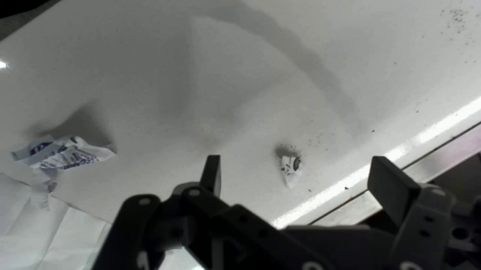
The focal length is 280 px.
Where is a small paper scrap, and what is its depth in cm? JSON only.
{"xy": [291, 164], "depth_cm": 18.2}
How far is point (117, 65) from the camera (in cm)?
16.7
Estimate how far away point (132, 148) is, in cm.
17.6
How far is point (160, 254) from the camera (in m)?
0.111
